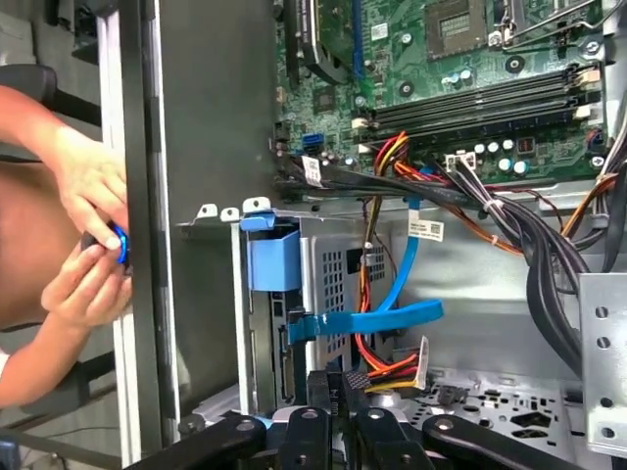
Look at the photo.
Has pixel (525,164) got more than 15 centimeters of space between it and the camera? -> Yes.
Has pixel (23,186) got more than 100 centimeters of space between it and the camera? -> No.
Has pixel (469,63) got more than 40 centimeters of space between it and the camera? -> No.
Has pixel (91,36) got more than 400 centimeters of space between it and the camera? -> No.
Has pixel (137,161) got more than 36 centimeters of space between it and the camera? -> No.
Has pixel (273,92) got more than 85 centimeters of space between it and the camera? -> No.
